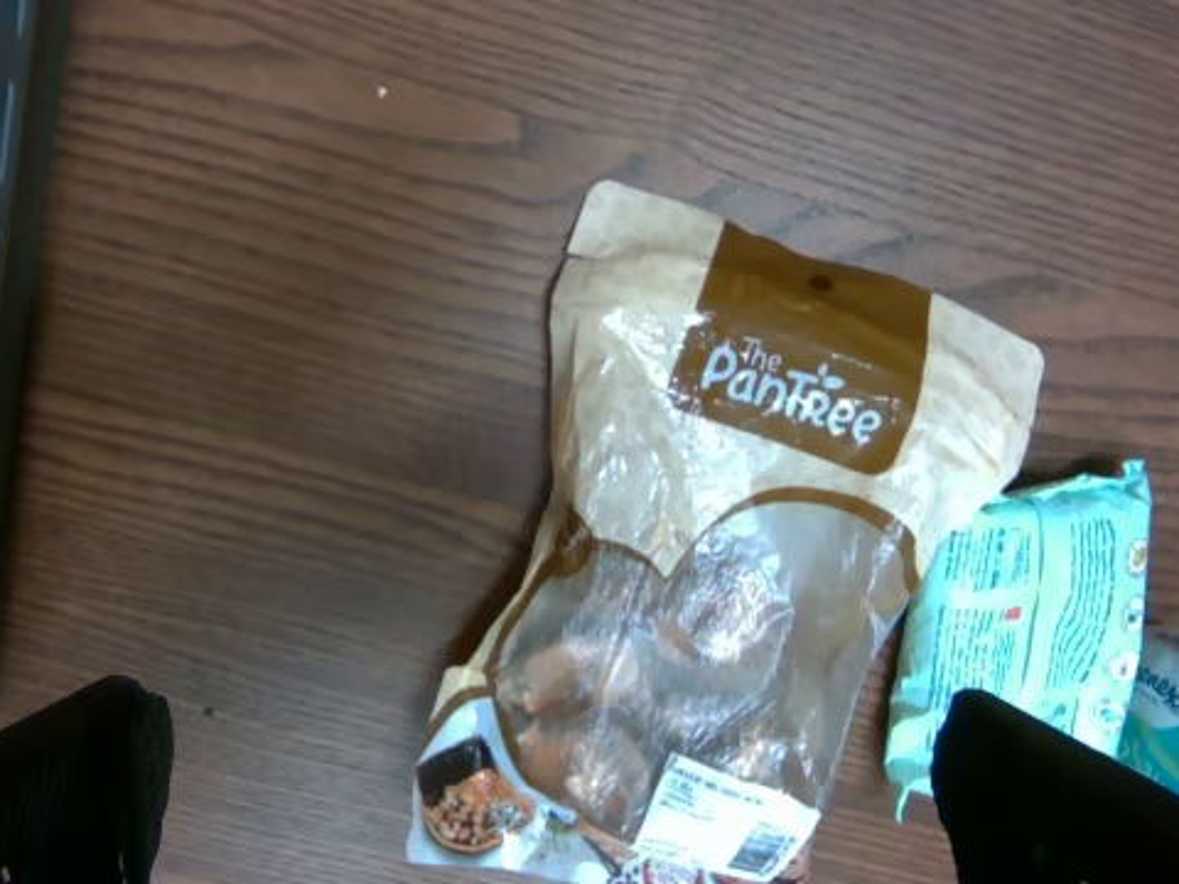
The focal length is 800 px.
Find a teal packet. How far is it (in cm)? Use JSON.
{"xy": [1027, 602], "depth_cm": 25.4}
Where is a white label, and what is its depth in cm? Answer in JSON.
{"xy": [723, 826], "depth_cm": 24.8}
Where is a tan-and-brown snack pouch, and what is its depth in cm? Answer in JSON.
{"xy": [794, 403], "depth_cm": 23.2}
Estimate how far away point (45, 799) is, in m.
0.076
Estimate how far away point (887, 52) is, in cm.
25.2
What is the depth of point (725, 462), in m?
0.237
